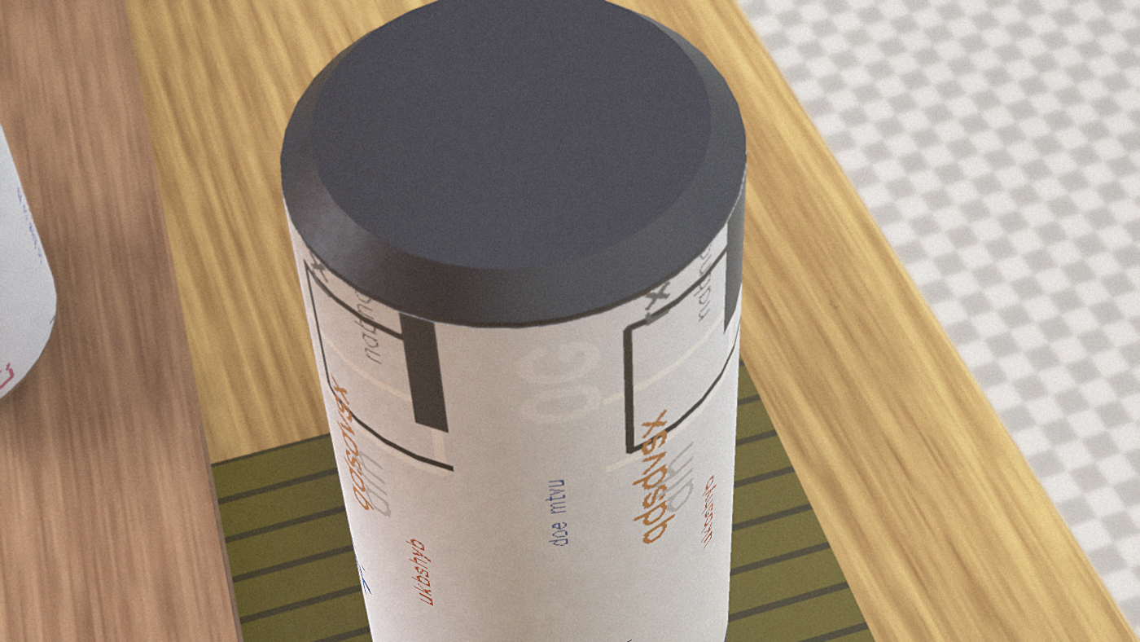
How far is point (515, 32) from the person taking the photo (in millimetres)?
243

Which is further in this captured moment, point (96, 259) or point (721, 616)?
point (96, 259)

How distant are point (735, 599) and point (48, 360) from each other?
0.418ft

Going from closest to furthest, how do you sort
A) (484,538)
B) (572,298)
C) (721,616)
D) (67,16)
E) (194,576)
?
(572,298) < (484,538) < (721,616) < (194,576) < (67,16)

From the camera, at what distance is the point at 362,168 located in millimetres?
229

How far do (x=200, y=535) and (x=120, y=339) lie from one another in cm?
4.7

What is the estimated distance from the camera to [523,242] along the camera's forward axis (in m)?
0.221

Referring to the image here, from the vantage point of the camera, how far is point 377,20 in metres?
0.446

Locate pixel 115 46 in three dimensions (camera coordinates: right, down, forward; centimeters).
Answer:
(-9.2, -5.5, 42.0)

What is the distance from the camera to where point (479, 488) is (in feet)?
0.796

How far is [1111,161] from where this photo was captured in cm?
142.1

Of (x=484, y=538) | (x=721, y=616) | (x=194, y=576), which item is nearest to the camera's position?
(x=484, y=538)

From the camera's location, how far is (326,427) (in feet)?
1.232

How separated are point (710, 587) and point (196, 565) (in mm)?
97

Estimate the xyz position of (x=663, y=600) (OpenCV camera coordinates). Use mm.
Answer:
(12, 36, 271)

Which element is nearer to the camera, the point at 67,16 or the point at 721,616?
the point at 721,616

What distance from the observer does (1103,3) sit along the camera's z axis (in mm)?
1525

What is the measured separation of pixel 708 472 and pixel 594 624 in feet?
0.083

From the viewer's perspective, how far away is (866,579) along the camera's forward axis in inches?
13.80

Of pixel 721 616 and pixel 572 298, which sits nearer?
pixel 572 298

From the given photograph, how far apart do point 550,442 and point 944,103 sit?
126.8cm

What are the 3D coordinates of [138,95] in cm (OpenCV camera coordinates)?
(-8.6, -4.5, 41.3)

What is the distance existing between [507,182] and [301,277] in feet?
0.095
